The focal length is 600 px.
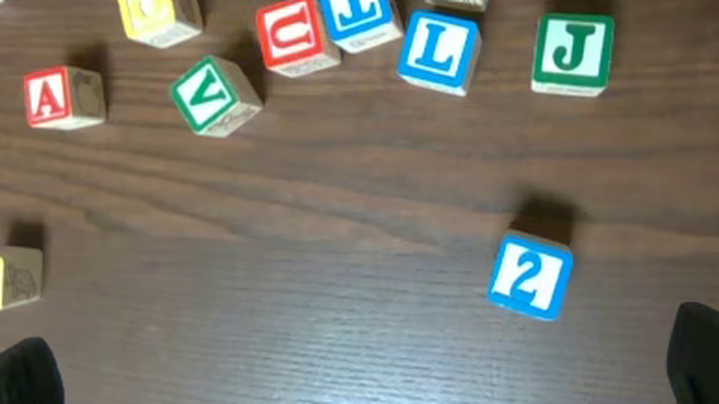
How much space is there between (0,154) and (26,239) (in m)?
0.06

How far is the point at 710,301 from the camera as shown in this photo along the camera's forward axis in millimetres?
267

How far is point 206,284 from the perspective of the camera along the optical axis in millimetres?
331

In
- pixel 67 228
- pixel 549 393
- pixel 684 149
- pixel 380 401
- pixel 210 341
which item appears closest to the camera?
pixel 684 149

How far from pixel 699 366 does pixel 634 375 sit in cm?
20.7

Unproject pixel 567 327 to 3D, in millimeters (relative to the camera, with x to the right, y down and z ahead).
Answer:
(96, 57, 284)

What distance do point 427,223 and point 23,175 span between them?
0.817ft

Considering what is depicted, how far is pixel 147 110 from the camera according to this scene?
1.104ft

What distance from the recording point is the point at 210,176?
32.8cm

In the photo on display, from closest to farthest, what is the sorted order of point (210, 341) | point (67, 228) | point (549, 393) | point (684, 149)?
point (684, 149) → point (549, 393) → point (210, 341) → point (67, 228)

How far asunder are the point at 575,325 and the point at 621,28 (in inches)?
5.40

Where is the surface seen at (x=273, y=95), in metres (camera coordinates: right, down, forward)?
(-0.046, -0.057, 0.316)

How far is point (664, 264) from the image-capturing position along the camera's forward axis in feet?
0.89

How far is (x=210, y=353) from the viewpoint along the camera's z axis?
0.33m

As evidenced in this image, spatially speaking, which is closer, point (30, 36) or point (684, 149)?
point (684, 149)

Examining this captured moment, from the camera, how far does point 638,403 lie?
278mm

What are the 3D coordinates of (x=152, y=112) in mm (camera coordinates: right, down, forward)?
(-117, -51, 335)

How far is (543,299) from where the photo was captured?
25.7cm

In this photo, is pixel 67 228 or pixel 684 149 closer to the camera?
pixel 684 149

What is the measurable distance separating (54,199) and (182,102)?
121 millimetres

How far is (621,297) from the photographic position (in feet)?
0.91

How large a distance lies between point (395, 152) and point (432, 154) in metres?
0.02

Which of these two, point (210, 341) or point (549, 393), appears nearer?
point (549, 393)
